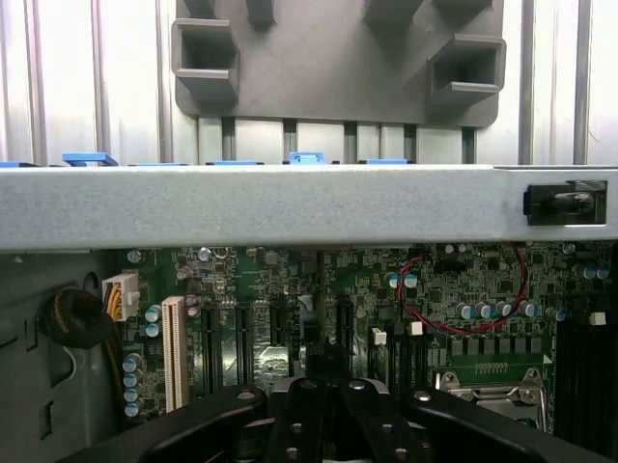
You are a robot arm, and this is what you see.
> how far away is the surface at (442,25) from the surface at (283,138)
0.127 m
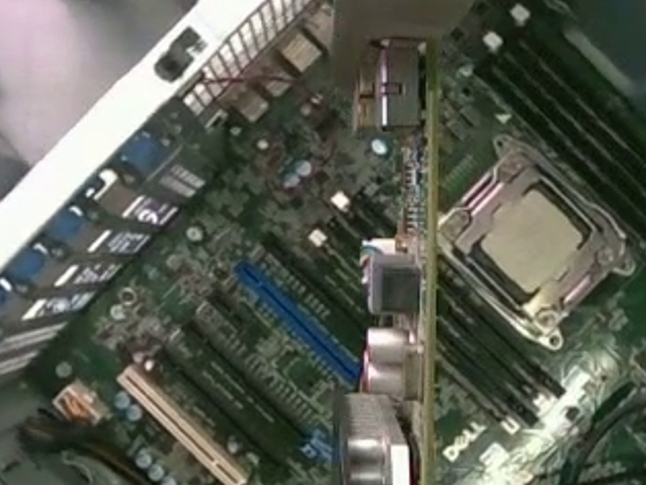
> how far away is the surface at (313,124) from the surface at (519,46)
0.115 m
